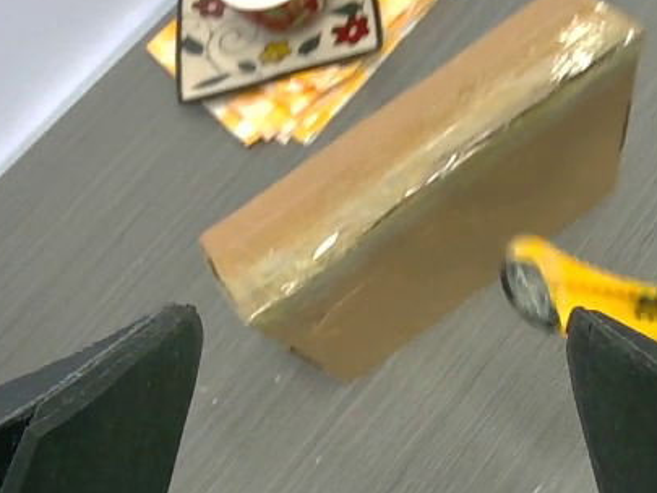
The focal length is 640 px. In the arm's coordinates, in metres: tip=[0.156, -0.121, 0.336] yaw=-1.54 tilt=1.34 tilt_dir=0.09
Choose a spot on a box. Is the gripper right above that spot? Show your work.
Box: pixel (346, 260)
Where the gripper would land: (510, 466)
Error right in the image ≈ -0.062 m
Error up in the image ≈ 0.088 m
Image right, in the arm's axes = (cos(yaw), sin(yaw)) = (cos(-1.54), sin(-1.54)) = (0.031, -1.000)
Image up, in the arm's axes = (-sin(yaw), cos(yaw)) = (1.000, 0.031)
Move = error right × image right + error up × image up = -0.062 × (0.031, -1.000) + 0.088 × (1.000, 0.031) = (0.086, 0.065) m
Target = tip + move = (0.156, -0.121) + (0.086, 0.065) = (0.242, -0.056) m
Distance to move = √(0.086² + 0.065²) = 0.108 m
Lined up (within 0.02 m)? 0.108 ≥ 0.02, so no
